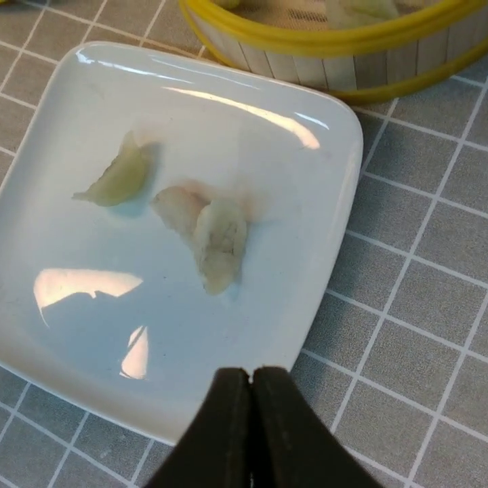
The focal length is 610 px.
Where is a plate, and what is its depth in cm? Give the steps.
Position in the image: (7, 271)
Endpoints: (84, 408), (237, 72)
Apparent size = √((237 - 84)² + (408 - 72)²) = 369 px
Physical size ≈ 23.7 cm
Depth = focal length · physical size / apparent size = 610 · 23.7 / 369 = 39.2 cm
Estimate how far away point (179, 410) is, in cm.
37.0
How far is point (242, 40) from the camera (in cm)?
36.9
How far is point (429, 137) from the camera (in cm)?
38.3
